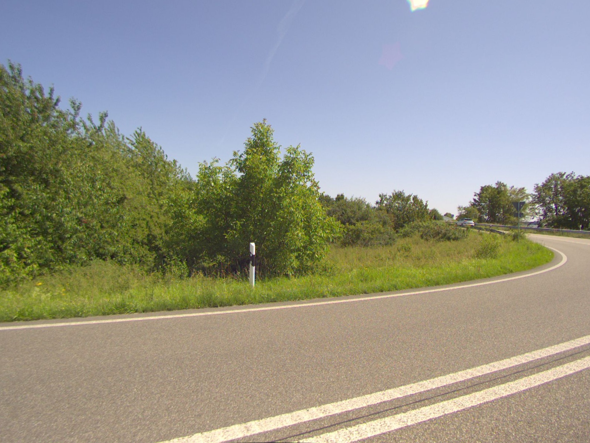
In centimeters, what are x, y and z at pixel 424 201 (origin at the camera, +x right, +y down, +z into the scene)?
(1942, -286, 5576)

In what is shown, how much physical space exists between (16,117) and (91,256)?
254 inches

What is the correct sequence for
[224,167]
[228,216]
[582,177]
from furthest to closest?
[582,177]
[224,167]
[228,216]

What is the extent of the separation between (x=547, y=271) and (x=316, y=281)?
329 inches

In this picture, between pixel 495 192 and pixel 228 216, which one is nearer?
pixel 228 216

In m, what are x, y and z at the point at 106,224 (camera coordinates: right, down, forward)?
(-6.93, 0.11, 12.97)

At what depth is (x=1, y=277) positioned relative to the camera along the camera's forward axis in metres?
8.22

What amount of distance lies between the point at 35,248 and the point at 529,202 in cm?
6144

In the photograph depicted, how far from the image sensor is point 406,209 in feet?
181

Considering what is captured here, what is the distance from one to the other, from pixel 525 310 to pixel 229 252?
819 cm

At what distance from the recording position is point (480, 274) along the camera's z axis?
1163cm

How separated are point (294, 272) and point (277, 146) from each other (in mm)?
3950

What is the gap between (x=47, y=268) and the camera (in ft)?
36.0

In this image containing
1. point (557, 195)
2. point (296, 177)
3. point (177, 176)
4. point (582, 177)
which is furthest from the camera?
point (557, 195)

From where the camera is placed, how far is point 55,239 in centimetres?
1193

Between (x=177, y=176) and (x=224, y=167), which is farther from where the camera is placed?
(x=177, y=176)

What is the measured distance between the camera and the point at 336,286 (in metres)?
8.44

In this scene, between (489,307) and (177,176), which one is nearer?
(489,307)

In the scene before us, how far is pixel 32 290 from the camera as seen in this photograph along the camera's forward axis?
25.8ft

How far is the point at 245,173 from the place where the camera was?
11.8 meters

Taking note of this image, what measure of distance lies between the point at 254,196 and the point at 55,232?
6.54m

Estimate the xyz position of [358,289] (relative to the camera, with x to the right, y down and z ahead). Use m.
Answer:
(1.50, 1.54, 8.64)

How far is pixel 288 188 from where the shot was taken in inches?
429
